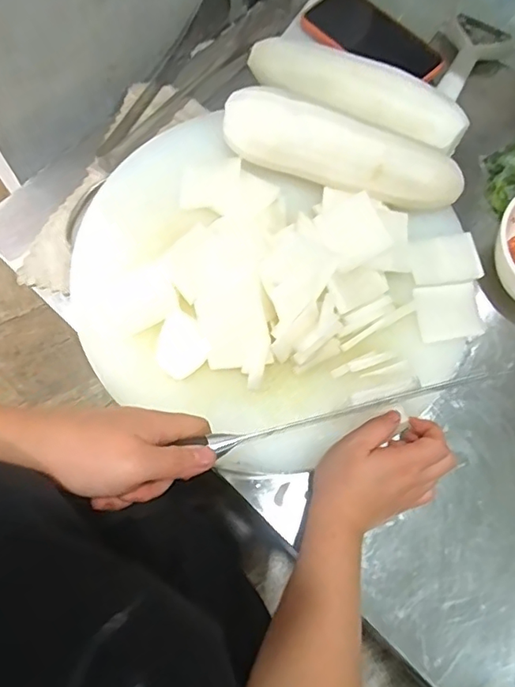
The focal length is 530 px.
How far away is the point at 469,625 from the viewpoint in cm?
43.8

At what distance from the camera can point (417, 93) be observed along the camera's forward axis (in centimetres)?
54.9

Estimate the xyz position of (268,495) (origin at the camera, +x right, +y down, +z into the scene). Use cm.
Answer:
(0.9, 13.3, 46.7)

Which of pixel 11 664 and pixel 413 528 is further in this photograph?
pixel 413 528

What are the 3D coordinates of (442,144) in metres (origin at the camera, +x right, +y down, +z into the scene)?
(0.187, -0.200, 0.539)

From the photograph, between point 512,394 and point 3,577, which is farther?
point 512,394

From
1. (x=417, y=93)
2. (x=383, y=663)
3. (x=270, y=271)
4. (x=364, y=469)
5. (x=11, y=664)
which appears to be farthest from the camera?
(x=383, y=663)

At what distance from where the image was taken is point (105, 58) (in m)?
0.580

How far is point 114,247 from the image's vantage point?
0.522 meters

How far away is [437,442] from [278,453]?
0.131 meters

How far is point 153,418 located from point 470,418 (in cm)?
29.8

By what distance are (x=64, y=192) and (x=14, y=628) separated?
1.372ft

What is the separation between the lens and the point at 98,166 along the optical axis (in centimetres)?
56.9

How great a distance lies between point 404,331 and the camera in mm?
484

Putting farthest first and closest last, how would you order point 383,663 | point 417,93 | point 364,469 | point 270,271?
point 383,663 → point 417,93 → point 270,271 → point 364,469

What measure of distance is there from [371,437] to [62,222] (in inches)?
14.71

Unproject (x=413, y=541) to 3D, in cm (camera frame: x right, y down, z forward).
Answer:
(13.5, 17.1, 46.1)

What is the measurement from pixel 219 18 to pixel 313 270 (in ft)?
1.351

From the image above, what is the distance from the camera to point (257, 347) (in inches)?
18.14

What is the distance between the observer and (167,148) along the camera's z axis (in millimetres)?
548

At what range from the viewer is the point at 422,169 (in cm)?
49.0

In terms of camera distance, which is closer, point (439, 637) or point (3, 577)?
point (3, 577)

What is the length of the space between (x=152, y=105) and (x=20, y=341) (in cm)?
97.1
